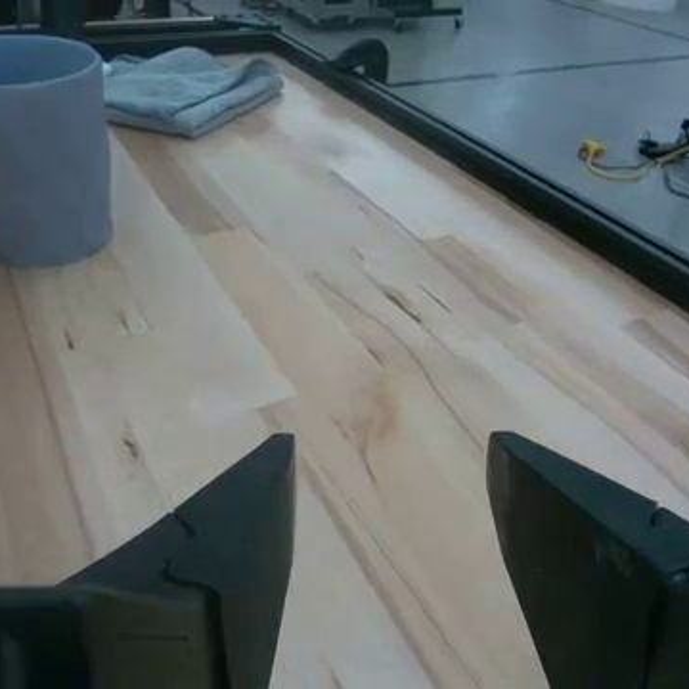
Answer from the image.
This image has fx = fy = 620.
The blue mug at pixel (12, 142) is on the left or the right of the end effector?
left
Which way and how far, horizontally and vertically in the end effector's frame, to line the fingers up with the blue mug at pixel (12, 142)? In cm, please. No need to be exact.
left: 16 cm, up: 4 cm
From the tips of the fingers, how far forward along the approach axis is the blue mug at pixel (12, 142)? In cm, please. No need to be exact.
20 cm
